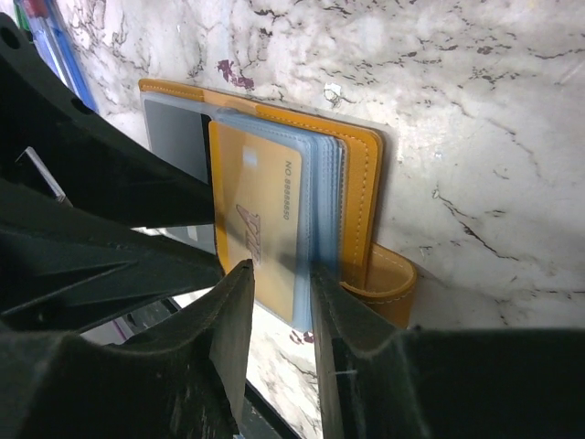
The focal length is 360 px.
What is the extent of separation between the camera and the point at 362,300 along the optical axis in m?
0.124

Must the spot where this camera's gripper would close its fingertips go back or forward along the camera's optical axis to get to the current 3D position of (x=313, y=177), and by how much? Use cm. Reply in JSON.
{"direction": "back", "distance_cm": 2.2}

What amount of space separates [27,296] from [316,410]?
158 mm

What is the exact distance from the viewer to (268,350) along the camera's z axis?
224 mm

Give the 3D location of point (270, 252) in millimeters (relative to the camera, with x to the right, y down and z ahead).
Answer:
(-11, 14, 159)

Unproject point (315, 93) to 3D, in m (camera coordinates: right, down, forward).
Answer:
(0.007, -0.046, 0.129)

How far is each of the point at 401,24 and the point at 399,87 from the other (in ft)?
0.055

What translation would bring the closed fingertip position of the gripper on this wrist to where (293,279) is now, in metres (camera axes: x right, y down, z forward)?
(0.005, 0.005, 0.005)

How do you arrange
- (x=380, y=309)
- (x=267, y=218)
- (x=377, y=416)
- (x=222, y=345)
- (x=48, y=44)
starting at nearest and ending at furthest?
(x=377, y=416) < (x=222, y=345) < (x=380, y=309) < (x=267, y=218) < (x=48, y=44)

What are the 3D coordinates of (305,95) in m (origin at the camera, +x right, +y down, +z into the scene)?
(0.004, -0.047, 0.133)

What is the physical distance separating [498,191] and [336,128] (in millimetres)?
54

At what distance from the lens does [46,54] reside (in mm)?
272

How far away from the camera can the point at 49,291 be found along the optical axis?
13.2 centimetres

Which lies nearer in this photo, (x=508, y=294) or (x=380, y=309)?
(x=508, y=294)

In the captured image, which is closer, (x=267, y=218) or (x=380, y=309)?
(x=380, y=309)

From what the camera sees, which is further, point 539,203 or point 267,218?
point 267,218

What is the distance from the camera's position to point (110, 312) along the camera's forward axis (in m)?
0.148

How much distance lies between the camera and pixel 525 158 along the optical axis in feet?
0.295

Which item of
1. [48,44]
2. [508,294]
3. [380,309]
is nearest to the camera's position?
[508,294]

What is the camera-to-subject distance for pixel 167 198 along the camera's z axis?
0.565ft

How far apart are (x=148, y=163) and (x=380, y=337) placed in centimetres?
13.1

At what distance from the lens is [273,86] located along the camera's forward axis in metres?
0.143

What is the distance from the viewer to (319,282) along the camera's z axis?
4.61 inches

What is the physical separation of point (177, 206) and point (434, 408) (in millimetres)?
164

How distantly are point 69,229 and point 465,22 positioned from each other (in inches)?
5.28

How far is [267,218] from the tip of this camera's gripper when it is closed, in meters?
0.022

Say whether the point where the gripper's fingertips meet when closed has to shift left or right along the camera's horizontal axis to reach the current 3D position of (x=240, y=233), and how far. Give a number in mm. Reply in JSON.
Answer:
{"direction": "left", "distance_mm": 20}
